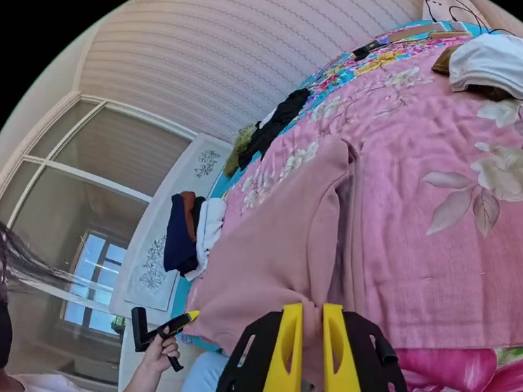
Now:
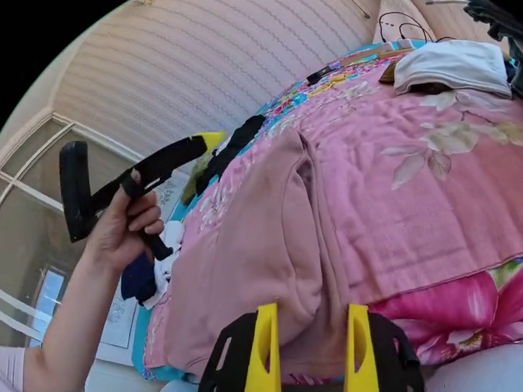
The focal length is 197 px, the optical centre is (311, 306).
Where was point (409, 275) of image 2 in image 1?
[419, 335]
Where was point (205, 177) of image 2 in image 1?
[248, 152]
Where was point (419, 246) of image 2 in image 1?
[436, 310]
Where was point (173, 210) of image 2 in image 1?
[216, 181]
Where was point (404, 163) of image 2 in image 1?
[447, 201]
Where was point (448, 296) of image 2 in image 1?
[449, 361]
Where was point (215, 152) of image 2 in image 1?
[258, 124]
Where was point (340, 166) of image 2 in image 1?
[380, 186]
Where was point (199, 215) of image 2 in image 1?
[240, 195]
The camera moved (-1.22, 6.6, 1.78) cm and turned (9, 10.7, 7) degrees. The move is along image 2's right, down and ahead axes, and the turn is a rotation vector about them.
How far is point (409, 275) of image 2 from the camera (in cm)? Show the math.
Same point in image 1: (419, 335)
Lens distortion: too large to triangulate
Estimated depth ≈ 14.9 cm
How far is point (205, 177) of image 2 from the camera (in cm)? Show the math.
Same point in image 1: (248, 152)
Lens distortion: too large to triangulate
Estimated depth ≈ 88.1 cm
